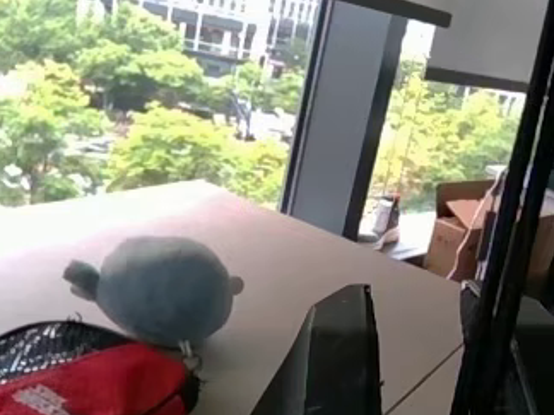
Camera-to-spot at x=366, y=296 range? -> 9.1 cm
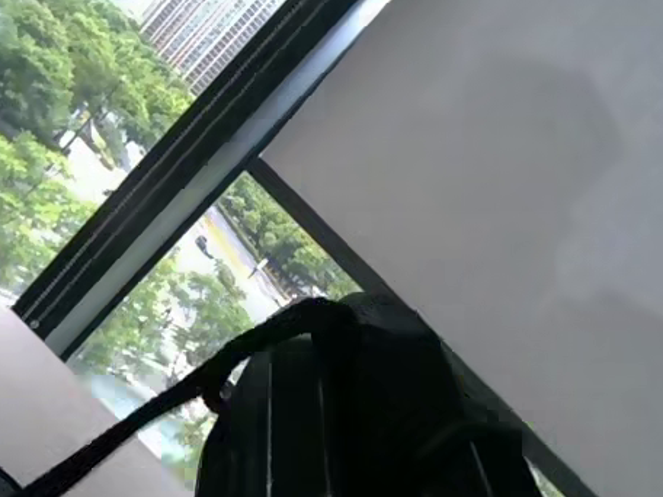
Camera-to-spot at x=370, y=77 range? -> 69.4 cm
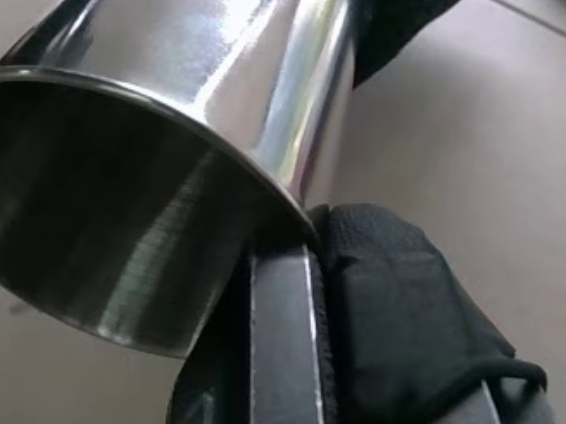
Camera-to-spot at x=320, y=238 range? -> 7.6 cm
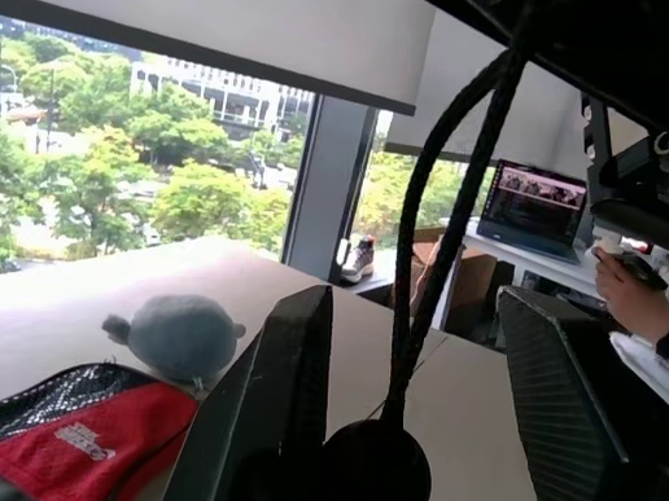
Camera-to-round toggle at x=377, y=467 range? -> 7.9 cm
